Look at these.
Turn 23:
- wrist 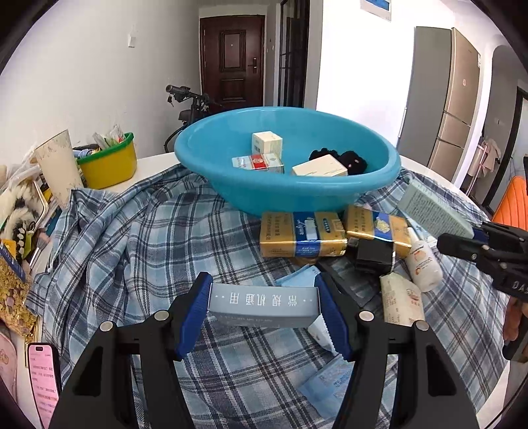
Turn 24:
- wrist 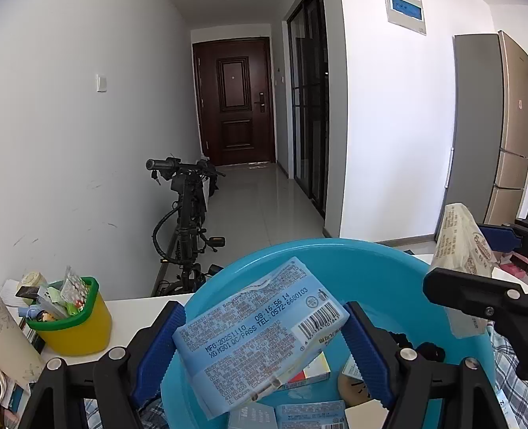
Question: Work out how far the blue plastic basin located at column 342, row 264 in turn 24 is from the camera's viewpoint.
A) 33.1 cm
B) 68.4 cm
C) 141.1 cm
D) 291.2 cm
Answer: A)

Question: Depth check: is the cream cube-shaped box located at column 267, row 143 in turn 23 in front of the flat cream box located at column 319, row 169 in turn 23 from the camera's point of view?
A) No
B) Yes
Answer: A)

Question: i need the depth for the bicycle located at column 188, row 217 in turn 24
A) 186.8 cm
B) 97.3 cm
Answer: B)

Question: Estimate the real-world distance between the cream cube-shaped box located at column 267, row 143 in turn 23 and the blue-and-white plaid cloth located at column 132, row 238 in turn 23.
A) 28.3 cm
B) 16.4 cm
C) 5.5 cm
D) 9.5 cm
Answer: A)

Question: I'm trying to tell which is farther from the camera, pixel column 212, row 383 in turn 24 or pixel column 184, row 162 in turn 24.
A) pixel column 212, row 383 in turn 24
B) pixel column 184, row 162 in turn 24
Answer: B)

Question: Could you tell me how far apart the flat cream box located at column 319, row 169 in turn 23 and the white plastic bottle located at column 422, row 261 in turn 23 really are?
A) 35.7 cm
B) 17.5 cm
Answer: B)

